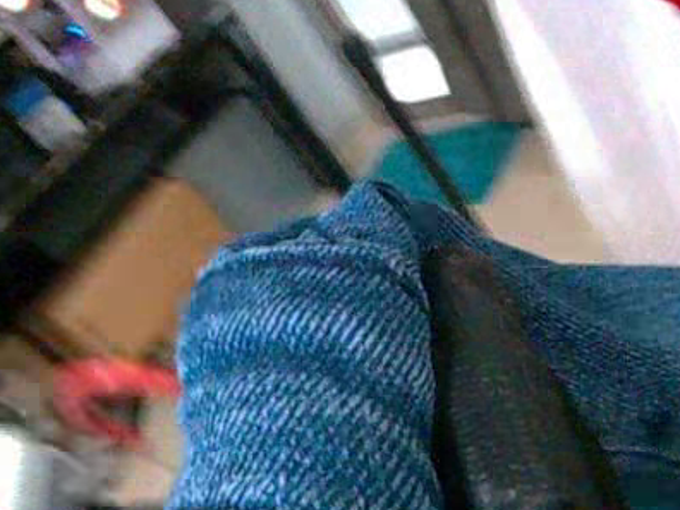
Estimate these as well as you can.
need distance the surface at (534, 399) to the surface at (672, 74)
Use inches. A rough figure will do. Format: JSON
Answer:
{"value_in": 17}
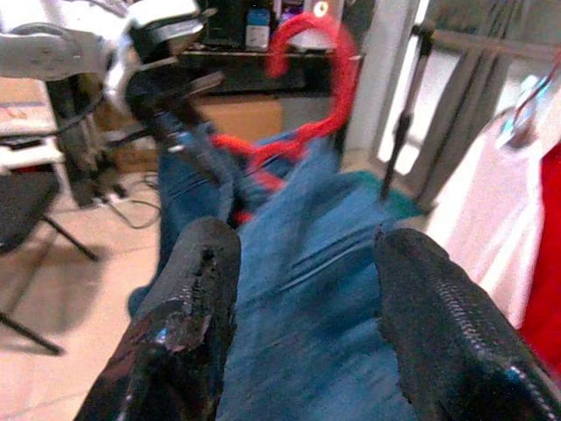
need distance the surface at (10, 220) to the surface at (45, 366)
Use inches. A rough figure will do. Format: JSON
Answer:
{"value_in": 16}
